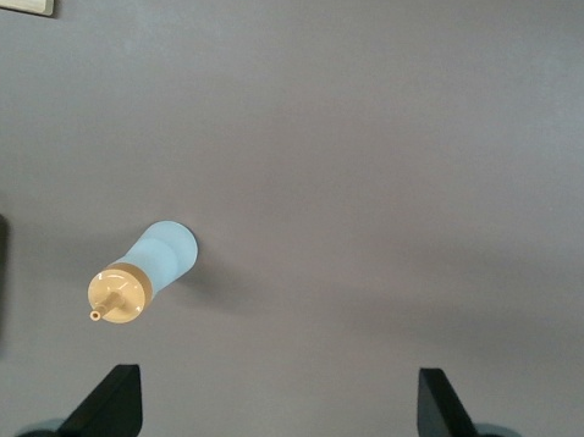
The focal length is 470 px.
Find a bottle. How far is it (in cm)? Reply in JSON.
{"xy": [122, 289], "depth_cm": 42.6}
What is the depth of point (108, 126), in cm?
55.7
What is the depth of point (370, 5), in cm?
52.7
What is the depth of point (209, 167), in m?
0.565
